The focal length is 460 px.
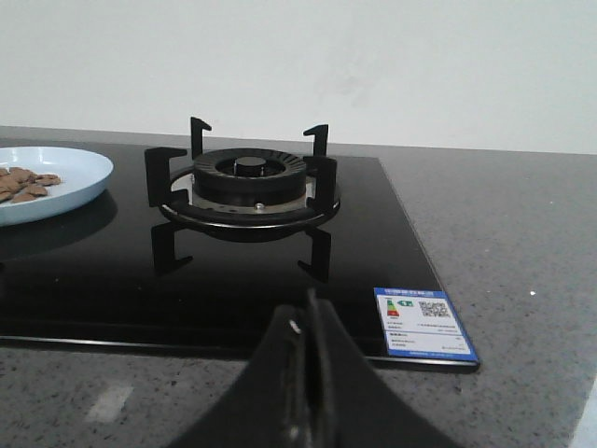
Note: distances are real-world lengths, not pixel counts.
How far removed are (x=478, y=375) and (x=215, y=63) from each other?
1.923ft

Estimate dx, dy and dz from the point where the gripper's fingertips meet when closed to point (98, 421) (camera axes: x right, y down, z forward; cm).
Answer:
(-8.7, 5.7, 8.1)

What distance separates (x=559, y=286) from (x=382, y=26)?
0.462 m

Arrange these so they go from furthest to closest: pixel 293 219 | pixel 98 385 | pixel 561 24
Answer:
1. pixel 561 24
2. pixel 293 219
3. pixel 98 385

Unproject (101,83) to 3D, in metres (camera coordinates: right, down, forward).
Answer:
(-0.296, -0.197, 0.705)

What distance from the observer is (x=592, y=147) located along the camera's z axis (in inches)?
28.64

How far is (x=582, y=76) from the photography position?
0.681 m

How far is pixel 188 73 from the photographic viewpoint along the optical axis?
0.695 meters

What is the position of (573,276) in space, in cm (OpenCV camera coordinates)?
(20.8, 4.8, 34.8)

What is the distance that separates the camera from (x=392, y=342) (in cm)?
24.5

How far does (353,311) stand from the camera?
10.64 inches

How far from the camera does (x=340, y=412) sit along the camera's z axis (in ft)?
0.226

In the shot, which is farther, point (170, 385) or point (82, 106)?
point (82, 106)

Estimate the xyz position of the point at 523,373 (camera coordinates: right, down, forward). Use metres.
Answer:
(0.118, 0.083, 0.239)

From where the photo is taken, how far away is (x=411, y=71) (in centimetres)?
68.5

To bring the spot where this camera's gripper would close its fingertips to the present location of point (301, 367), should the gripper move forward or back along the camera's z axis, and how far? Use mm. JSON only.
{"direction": "back", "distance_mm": 26}

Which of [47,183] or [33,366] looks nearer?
[33,366]

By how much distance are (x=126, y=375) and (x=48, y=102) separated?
2.065 ft

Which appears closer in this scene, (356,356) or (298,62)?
(356,356)

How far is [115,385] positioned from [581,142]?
759mm

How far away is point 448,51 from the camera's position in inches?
26.44

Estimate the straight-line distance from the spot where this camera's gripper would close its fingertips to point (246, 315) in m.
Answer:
0.152

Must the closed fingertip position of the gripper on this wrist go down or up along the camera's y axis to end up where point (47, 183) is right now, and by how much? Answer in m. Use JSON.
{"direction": "up", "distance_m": 0.060}

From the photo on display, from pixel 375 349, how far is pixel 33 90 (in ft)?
2.287

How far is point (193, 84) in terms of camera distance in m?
0.702

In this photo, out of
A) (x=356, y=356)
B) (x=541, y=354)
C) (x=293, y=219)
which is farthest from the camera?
(x=293, y=219)

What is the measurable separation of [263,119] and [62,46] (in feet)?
1.025
